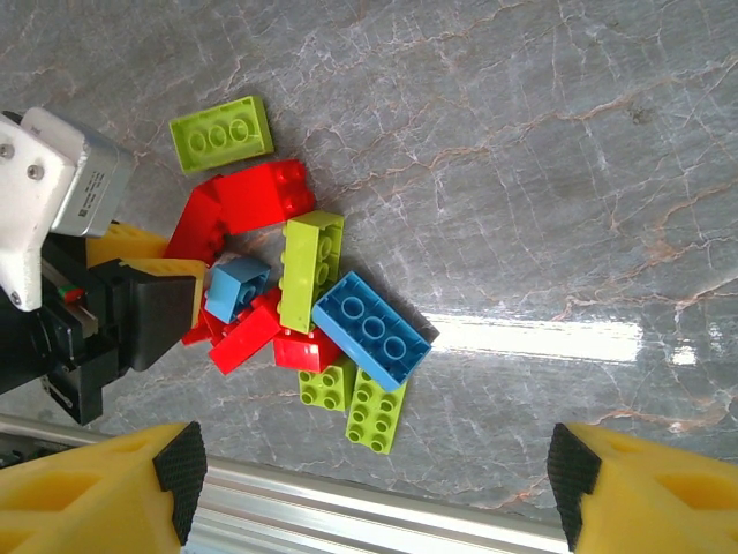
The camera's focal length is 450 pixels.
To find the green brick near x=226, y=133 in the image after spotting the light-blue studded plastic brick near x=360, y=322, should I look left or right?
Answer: Left
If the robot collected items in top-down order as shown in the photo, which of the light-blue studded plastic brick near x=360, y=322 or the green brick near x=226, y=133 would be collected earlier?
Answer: The green brick
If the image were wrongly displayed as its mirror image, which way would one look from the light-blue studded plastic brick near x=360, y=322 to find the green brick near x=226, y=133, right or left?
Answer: Right
